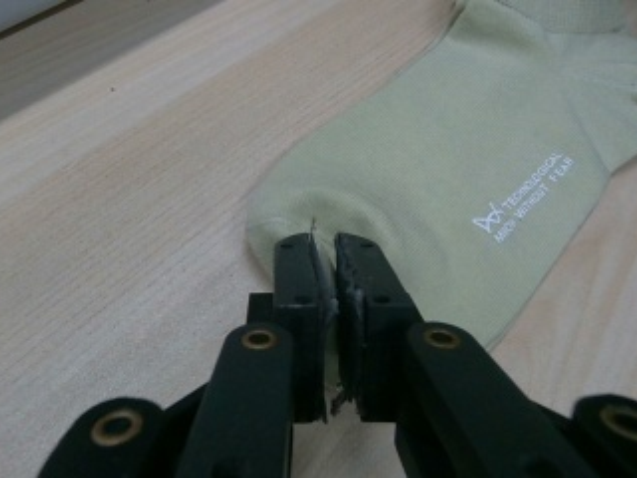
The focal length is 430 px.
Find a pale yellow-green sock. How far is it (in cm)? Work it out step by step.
Position in the image: (460, 168)
Edge pixels: (388, 85), (562, 247)
Size in pixels = √((562 − 388)² + (247 − 85)²) = 238 px
Physical size ≈ 8.0 cm
Distance from the camera = focal length × physical size ÷ size in pixels = 430 × 8.0 ÷ 238 = 14.5 cm
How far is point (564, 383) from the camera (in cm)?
11.6
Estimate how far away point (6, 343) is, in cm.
10.4
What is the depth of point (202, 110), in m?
0.14
